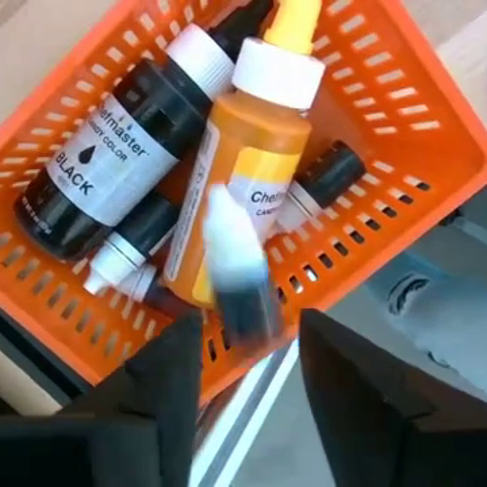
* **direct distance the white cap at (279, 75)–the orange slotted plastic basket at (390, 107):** 5.4 cm
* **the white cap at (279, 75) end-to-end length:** 2.8 cm
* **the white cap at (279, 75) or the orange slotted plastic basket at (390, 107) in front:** the white cap
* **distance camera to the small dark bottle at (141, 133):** 15.6 cm
